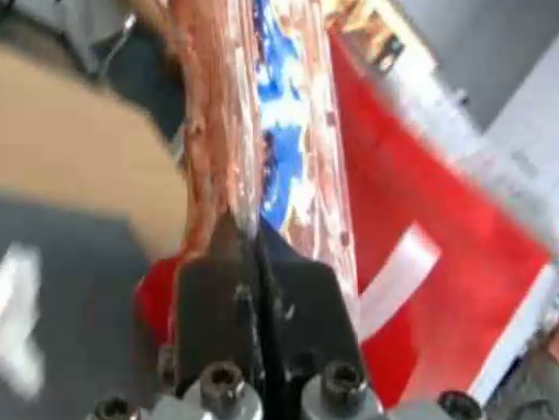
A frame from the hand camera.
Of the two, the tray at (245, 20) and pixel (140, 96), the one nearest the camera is the tray at (245, 20).
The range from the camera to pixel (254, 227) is 5.5 inches.
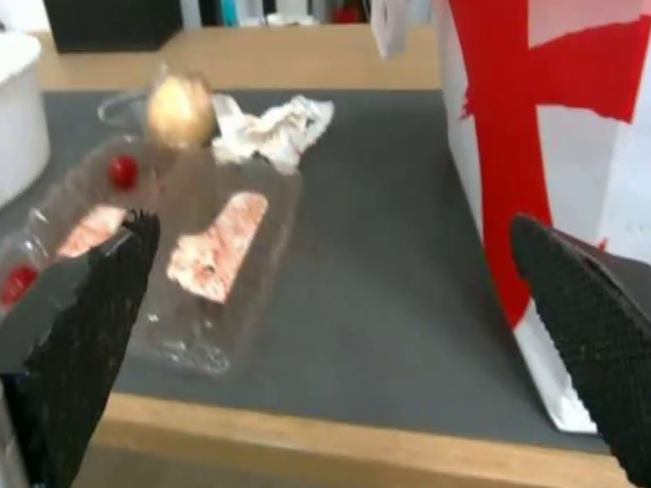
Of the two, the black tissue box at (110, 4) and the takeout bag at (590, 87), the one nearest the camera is the takeout bag.
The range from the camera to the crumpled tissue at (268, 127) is 18.6 inches.
